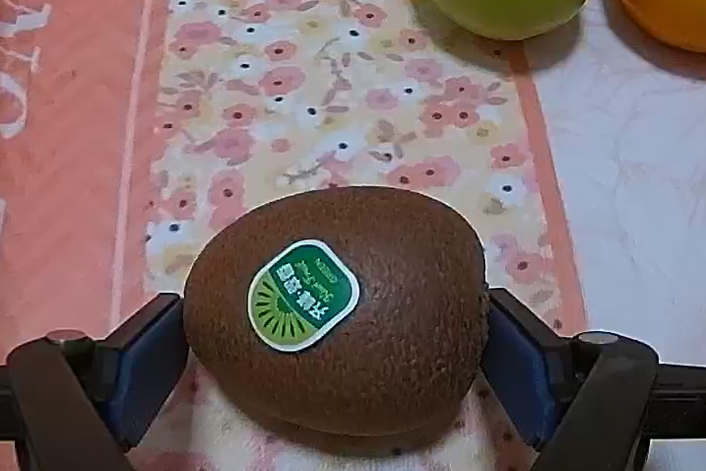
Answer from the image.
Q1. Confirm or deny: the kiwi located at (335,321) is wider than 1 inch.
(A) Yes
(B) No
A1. A

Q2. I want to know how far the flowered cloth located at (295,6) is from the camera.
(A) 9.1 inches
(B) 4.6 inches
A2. A

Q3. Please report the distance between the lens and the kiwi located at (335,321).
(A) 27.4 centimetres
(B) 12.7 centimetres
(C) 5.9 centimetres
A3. B

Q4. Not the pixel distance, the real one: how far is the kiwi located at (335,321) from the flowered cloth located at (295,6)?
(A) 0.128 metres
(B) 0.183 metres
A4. A

